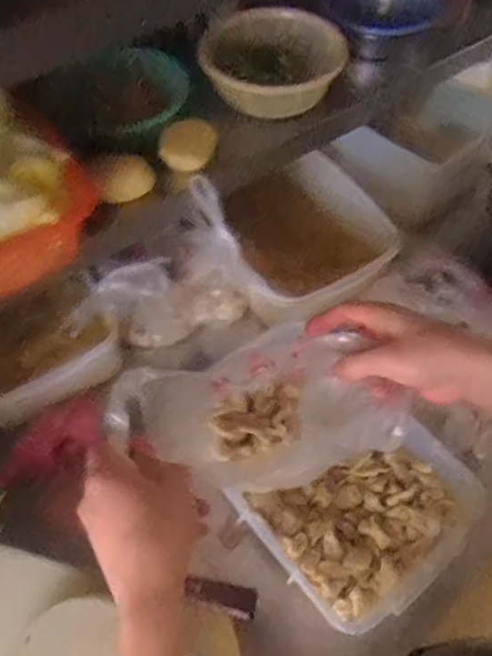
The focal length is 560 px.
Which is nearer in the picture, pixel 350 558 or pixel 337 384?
pixel 337 384

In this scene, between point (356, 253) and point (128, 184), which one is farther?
point (356, 253)

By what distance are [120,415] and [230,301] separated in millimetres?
411

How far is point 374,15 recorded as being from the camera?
0.785 metres

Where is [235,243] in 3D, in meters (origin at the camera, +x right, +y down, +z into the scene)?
(-0.013, -0.104, 0.687)

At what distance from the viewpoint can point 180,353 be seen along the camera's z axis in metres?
0.849

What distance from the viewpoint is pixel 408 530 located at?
1.956ft

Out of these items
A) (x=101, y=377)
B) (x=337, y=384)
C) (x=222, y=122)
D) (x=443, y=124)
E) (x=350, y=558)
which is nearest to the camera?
(x=337, y=384)

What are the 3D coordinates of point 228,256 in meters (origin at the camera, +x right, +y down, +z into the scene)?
(-0.023, -0.092, 0.719)

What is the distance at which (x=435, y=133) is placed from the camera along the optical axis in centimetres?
97.2

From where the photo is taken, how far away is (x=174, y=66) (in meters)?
0.704

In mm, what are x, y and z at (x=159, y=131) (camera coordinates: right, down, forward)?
(-98, -224, 638)

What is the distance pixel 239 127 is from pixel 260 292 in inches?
11.29

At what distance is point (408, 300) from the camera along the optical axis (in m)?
0.744

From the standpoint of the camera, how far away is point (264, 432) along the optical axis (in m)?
0.509

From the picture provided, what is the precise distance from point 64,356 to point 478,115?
2.509 feet

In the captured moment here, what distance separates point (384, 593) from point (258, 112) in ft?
1.854

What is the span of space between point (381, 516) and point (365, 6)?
67.1 cm

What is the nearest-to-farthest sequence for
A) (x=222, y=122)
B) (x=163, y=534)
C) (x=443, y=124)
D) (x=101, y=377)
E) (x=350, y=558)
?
(x=163, y=534) < (x=350, y=558) < (x=101, y=377) < (x=222, y=122) < (x=443, y=124)

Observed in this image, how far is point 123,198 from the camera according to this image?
608 mm

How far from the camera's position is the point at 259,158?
893mm

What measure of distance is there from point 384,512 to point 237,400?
0.225 m

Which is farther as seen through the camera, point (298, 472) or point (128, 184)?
point (128, 184)
